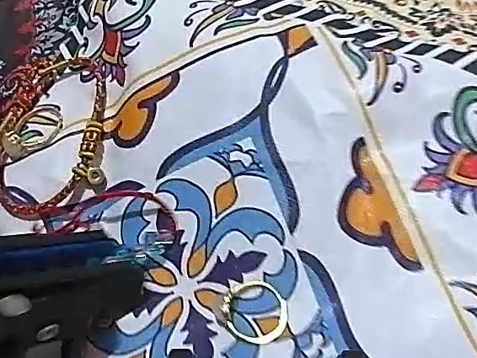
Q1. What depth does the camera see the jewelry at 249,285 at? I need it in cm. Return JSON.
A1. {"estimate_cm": 15.6}

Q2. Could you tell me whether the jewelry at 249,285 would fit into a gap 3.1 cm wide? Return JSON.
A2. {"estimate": true}

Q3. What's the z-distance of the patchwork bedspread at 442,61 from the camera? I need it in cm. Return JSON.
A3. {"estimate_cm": 15.9}

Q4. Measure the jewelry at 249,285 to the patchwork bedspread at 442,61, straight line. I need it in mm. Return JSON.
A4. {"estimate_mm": 97}

